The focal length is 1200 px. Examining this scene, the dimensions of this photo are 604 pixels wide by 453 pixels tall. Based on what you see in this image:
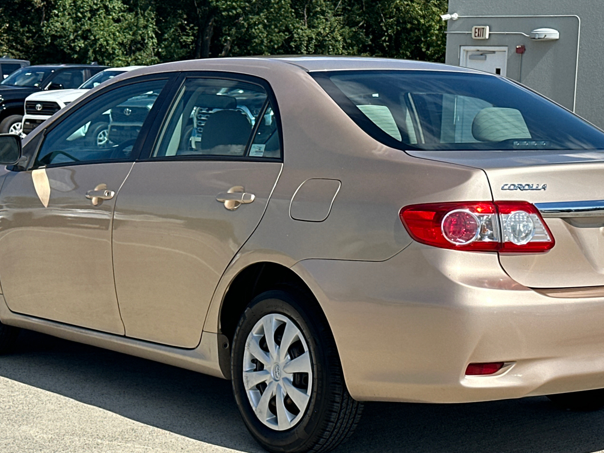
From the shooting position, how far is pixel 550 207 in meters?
4.50

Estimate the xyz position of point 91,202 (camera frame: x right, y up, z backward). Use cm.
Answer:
(-104, 12, -599)

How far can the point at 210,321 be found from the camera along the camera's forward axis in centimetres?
531

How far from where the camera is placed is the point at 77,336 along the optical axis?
6132mm

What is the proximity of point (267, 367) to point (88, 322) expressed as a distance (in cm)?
136

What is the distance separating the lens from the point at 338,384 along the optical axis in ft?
15.7

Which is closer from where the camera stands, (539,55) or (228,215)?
(228,215)

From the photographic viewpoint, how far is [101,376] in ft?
21.4

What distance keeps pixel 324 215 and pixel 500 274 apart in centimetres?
77

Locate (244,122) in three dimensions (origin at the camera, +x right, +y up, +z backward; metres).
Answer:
(-0.26, 0.47, -5.45)

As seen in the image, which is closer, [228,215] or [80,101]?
[228,215]

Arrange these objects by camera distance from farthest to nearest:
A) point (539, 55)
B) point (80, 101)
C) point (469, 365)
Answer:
1. point (539, 55)
2. point (80, 101)
3. point (469, 365)

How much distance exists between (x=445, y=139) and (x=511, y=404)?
66.1 inches

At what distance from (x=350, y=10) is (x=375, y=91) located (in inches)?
1904

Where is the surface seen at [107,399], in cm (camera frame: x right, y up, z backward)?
(-97, -86, -601)

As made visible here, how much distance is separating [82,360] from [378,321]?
2.85 m

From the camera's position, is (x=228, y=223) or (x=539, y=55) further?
(x=539, y=55)

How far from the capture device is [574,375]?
14.9ft

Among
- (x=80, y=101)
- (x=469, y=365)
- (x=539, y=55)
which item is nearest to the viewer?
(x=469, y=365)

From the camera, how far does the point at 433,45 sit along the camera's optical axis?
5258 centimetres

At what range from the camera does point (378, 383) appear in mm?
4611

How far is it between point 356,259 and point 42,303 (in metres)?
2.29

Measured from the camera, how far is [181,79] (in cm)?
587
